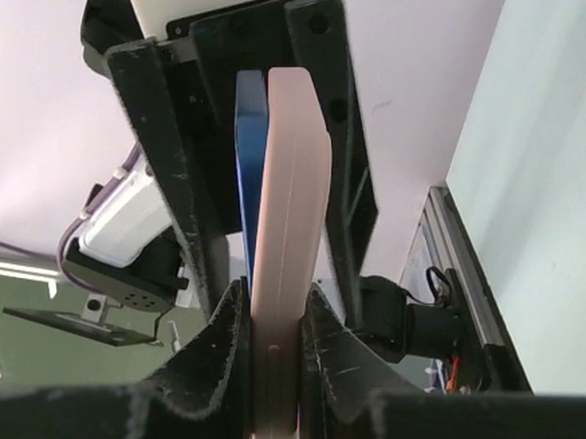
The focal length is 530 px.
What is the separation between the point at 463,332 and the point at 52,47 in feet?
2.339

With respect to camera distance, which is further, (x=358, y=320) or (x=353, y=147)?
(x=353, y=147)

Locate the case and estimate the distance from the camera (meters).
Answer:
(291,199), 0.102 meters

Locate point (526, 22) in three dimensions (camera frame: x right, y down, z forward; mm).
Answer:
(270, -228, 610)

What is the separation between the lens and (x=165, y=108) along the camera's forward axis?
0.203 metres

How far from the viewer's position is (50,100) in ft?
2.749

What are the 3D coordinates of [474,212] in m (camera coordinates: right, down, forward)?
(0.232, -0.008, 0.678)

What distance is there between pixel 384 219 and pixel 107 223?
55.1cm

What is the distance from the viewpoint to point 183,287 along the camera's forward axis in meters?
0.560

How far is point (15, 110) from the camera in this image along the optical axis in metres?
0.853

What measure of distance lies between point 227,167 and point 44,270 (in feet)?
2.955

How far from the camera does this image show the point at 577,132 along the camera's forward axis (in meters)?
0.459

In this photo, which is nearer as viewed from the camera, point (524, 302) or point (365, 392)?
point (365, 392)

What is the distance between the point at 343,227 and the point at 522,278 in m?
0.387

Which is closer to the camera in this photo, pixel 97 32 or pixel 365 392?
pixel 365 392

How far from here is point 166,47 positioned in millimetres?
207

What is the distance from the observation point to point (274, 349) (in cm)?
11.2

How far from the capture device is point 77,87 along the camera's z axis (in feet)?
2.699

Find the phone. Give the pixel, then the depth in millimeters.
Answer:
(248, 157), 114 millimeters
